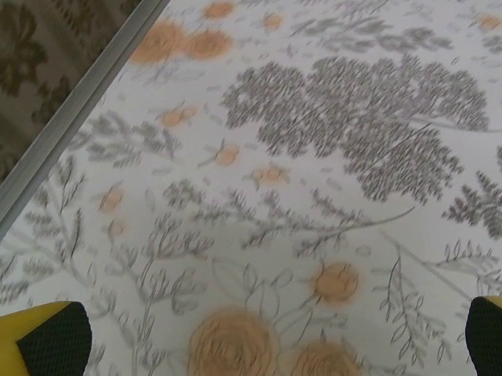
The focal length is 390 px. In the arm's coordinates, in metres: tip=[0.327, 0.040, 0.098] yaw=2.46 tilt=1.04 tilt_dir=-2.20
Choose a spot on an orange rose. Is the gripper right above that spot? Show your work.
Orange rose: pixel (233, 344)
Spot straight below the gripper: (293, 366)
Gap right in the image ≈ -0.026 m
Gap up in the image ≈ 0.010 m
Image right, in the arm's axes = (cos(yaw), sin(yaw)) = (cos(2.46), sin(2.46)) = (-0.777, 0.630)
Image up, in the arm's axes = (-sin(yaw), cos(yaw)) = (-0.630, -0.777)
Move = gap right × image right + gap up × image up = -0.026 × (-0.777, 0.630) + 0.010 × (-0.630, -0.777) = (0.014, -0.024) m
Target = tip + move = (0.327, 0.040) + (0.014, -0.024) = (0.341, 0.016) m
Distance to move = √(0.014² + (-0.024)²) = 0.028 m
Lined up (within 0.02 m)? 0.028 ≥ 0.02, so no
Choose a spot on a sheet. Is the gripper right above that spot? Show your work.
Sheet: pixel (332, 154)
Spot straight below the gripper: (293, 366)
Gap right in the image ≈ 0.027 m
Gap up in the image ≈ 0.107 m
Image right, in the arm's axes = (cos(yaw), sin(yaw)) = (cos(2.46), sin(2.46)) = (-0.777, 0.630)
Image up, in the arm's axes = (-sin(yaw), cos(yaw)) = (-0.630, -0.777)
Move = gap right × image right + gap up × image up = 0.027 × (-0.777, 0.630) + 0.107 × (-0.630, -0.777) = (-0.088, -0.066) m
Target = tip + move = (0.327, 0.040) + (-0.088, -0.066) = (0.239, -0.026) m
Distance to move = √((-0.088)² + (-0.066)²) = 0.110 m
Lined up (within 0.02 m)? 0.110 ≥ 0.02, so no
